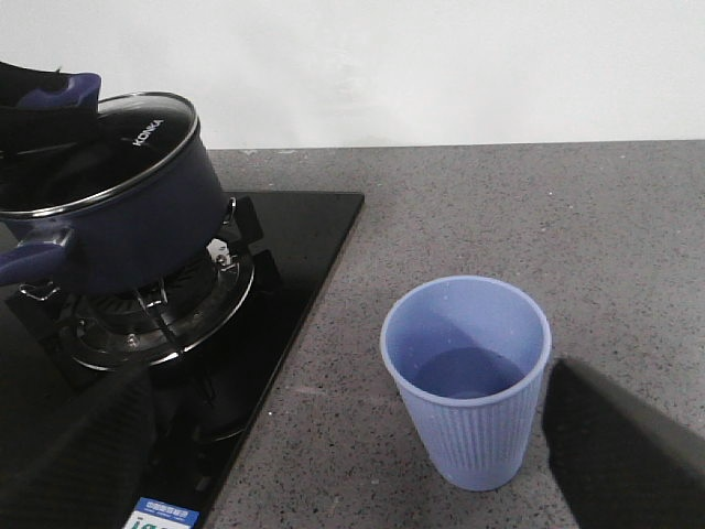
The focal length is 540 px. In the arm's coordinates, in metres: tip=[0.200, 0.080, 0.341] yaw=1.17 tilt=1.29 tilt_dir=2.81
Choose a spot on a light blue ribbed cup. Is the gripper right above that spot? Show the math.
Light blue ribbed cup: at (474, 435)
Going straight down, the gripper lands: below the image
Gap right in the image ≈ 0.023 m
Gap up in the image ≈ 0.080 m
Image right, in the arm's axes = (cos(yaw), sin(yaw)) = (cos(1.17), sin(1.17)) = (0.390, 0.921)
Image up, in the arm's axes = (-sin(yaw), cos(yaw)) = (-0.921, 0.390)
Move = gap right × image right + gap up × image up = 0.023 × (0.390, 0.921) + 0.080 × (-0.921, 0.390) = (-0.065, 0.052) m
Target = tip + move = (0.200, 0.080) + (-0.065, 0.052) = (0.135, 0.132) m
Length of the move = √((-0.065)² + 0.052²) = 0.083 m
Lined up (within 0.02 m)? 0.083 ≥ 0.02, so no
